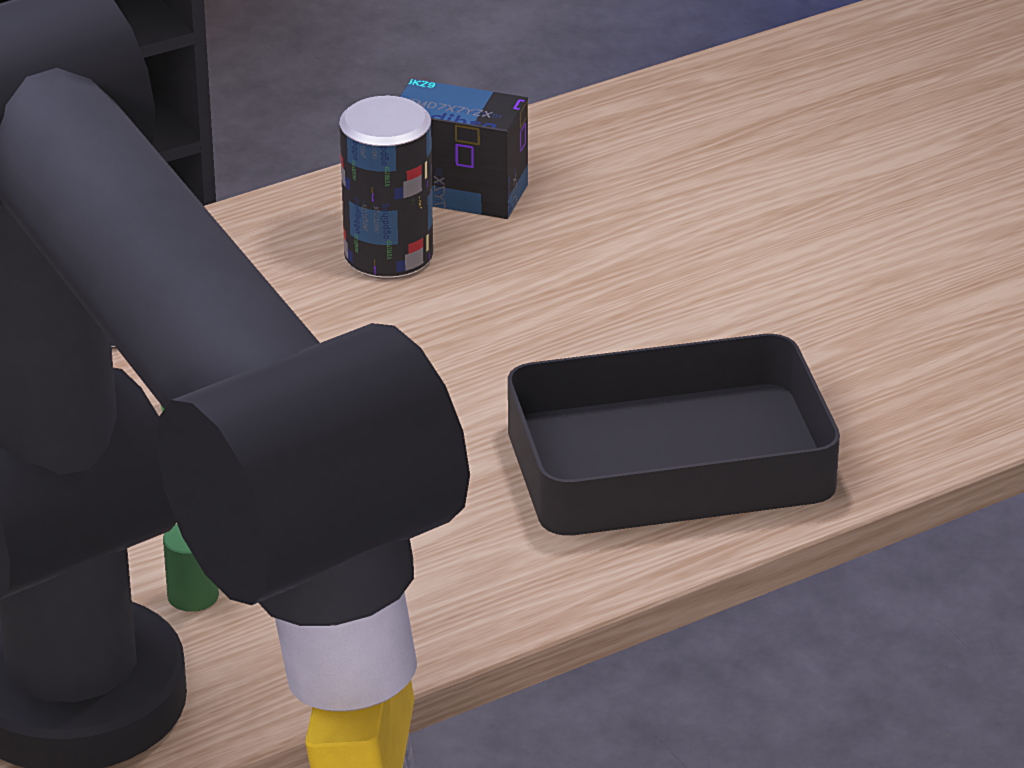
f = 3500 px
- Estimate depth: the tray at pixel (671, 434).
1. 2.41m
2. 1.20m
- 1
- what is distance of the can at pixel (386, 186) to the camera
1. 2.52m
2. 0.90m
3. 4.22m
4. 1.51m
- 1
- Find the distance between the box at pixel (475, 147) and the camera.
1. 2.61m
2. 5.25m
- 1
